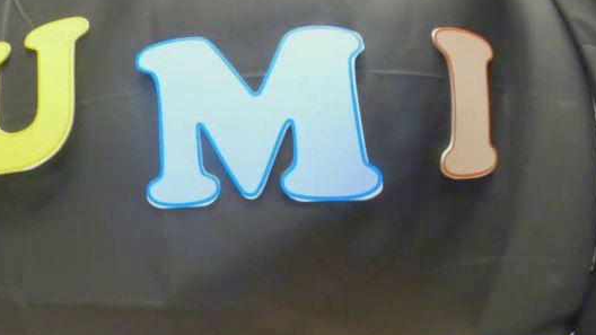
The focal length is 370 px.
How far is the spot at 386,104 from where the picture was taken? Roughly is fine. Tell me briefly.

The camera is 626 millimeters from the spot at 386,104.

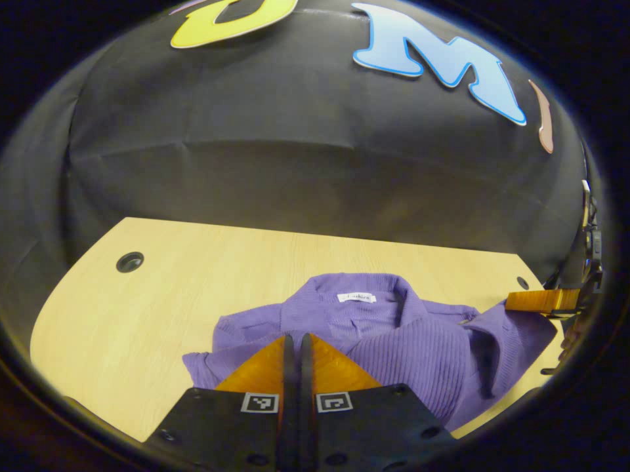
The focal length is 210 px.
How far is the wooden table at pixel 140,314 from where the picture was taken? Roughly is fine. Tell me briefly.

The camera is 196 millimeters from the wooden table at pixel 140,314.

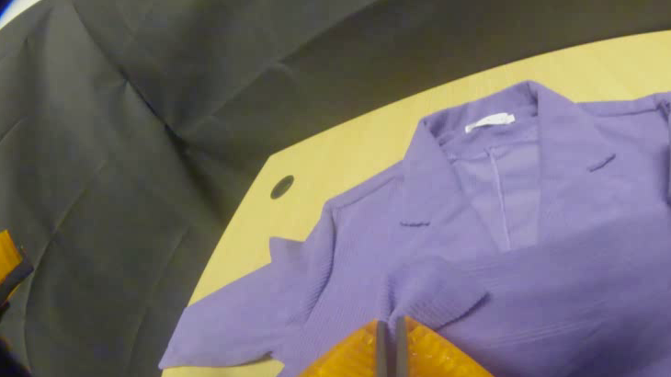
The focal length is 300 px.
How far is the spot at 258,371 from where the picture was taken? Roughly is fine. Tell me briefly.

The camera is 245 millimeters from the spot at 258,371.

